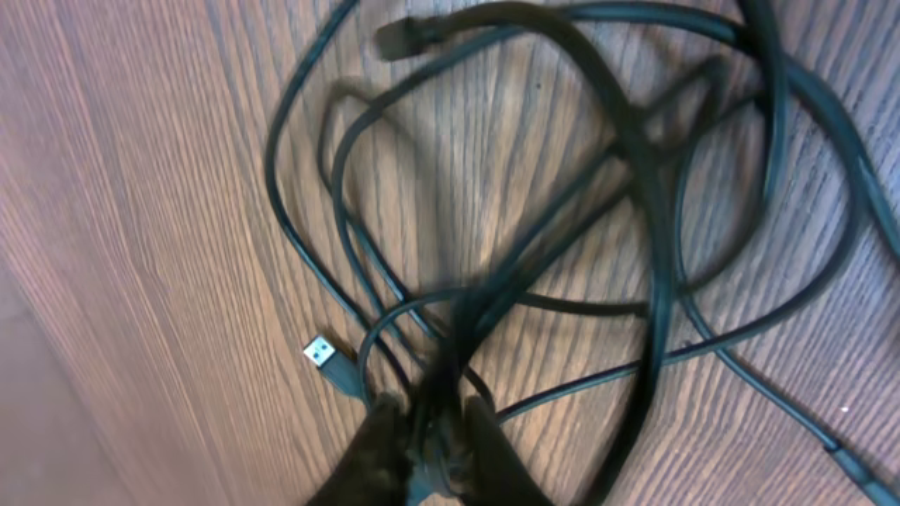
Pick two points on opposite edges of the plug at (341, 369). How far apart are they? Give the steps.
Real size ≈ 3.7 cm
Edges: (312, 340), (360, 388)
Size in the image = √((360 − 312)² + (388 − 340)²) = 68 px
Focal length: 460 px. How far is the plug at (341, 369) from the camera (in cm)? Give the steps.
Distance from the camera = focal length × real size / size in the image = 460 × 3.7 / 68 = 25.0 cm
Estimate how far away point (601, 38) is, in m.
0.14
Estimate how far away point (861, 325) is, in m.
0.15
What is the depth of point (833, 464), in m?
0.18
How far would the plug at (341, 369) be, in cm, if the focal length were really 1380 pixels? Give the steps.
Distance from the camera = focal length × real size / size in the image = 1380 × 3.7 / 68 = 75.1 cm
